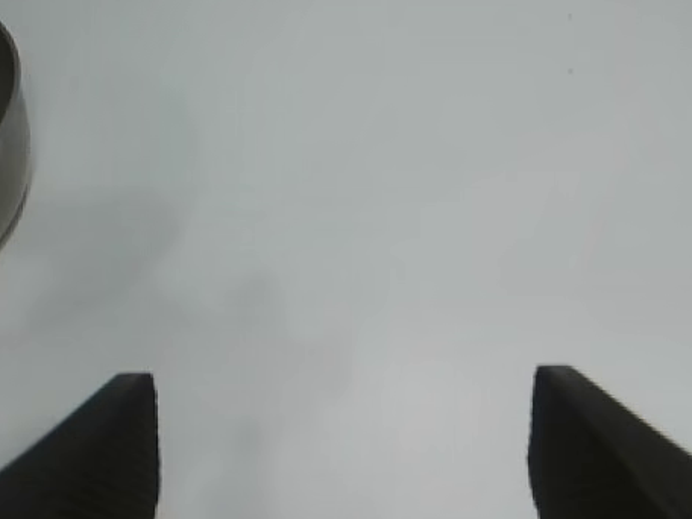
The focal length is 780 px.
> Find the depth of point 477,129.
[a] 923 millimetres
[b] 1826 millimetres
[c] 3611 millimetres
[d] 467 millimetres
d
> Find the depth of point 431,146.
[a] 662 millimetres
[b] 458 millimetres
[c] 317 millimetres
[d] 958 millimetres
b
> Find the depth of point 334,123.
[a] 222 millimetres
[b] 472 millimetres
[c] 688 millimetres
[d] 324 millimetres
b
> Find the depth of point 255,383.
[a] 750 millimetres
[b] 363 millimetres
b
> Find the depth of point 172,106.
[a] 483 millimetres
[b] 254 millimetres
a
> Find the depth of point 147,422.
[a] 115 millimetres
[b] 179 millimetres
a
